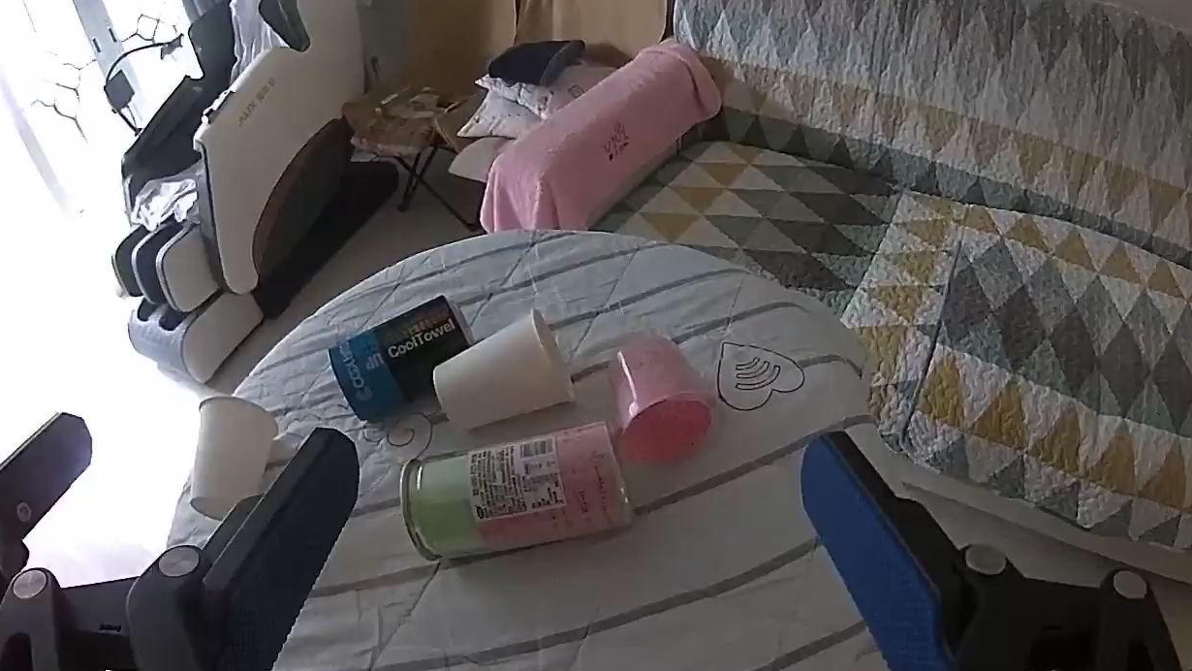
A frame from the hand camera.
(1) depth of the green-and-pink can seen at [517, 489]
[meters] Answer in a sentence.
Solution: Measured from the camera, the green-and-pink can seen at [517, 489] is 0.322 m away.
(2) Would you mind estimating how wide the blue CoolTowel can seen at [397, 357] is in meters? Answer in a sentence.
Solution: In reality, the blue CoolTowel can seen at [397, 357] is 0.067 m wide.
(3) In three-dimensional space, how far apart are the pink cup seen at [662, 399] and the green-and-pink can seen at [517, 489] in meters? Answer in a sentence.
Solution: The distance separating the pink cup seen at [662, 399] and the green-and-pink can seen at [517, 489] is roughly 0.100 m.
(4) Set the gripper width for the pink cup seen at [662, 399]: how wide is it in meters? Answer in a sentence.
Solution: The estimated width of the pink cup seen at [662, 399] is 0.058 m.
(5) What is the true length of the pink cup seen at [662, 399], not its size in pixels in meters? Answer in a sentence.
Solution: Tip to tip, the pink cup seen at [662, 399] measures about 0.087 m.
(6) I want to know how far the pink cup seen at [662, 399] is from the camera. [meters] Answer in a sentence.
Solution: The range from the camera to the pink cup seen at [662, 399] is 0.351 m.
